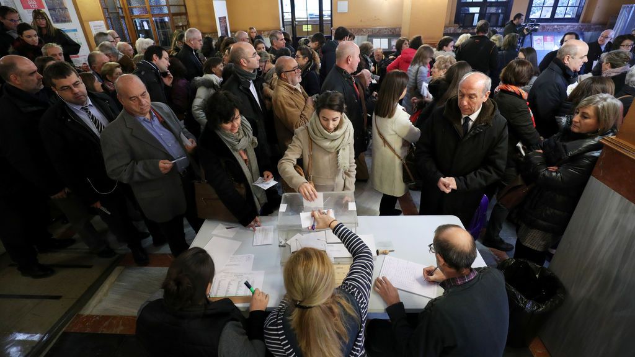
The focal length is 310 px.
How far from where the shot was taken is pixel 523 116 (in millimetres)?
2592

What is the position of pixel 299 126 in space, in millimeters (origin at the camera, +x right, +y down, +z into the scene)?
(-172, -509, 2979)

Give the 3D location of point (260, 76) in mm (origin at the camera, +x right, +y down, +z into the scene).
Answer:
(-691, -1243, 3736)

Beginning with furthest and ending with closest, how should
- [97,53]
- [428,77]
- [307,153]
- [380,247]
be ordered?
[428,77] → [97,53] → [307,153] → [380,247]

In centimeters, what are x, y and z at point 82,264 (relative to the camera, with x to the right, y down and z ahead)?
(-233, 86, 303)

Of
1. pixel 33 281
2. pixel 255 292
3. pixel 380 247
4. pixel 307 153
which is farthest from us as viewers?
pixel 33 281

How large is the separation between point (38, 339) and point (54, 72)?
2.01 meters

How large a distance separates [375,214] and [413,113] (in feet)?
6.01

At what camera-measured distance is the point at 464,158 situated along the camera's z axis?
2.37 meters

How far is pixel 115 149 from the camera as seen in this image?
2102 millimetres

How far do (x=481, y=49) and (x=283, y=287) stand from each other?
5.26m

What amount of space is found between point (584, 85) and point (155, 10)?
432 inches

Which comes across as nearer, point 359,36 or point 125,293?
point 125,293

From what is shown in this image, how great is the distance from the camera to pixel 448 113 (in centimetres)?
234

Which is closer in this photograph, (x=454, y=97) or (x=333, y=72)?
(x=454, y=97)

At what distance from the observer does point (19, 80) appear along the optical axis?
7.76 ft

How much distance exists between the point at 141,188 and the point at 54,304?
140cm

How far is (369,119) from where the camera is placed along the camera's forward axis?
4816mm

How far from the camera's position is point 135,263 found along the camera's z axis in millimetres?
2998

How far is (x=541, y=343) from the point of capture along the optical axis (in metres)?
2.12

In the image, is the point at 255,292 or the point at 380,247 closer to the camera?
the point at 255,292

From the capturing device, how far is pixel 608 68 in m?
3.43

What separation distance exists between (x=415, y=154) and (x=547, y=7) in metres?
11.0
